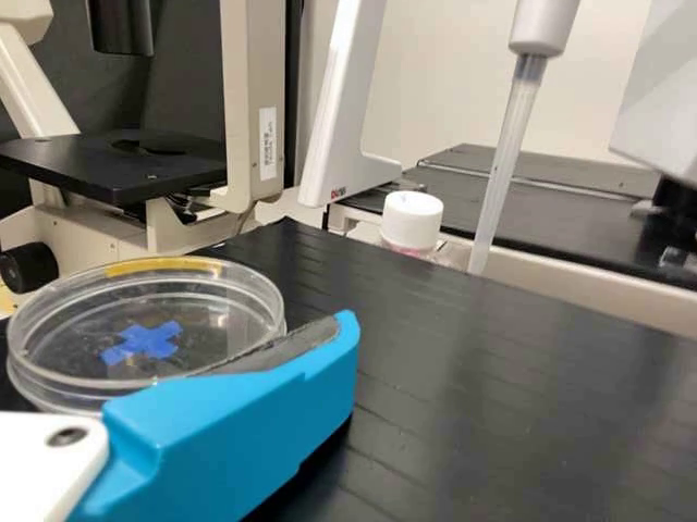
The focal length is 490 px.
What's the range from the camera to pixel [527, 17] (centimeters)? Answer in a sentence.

Measured from the camera, pixel [527, 17] is 28.7 cm away.

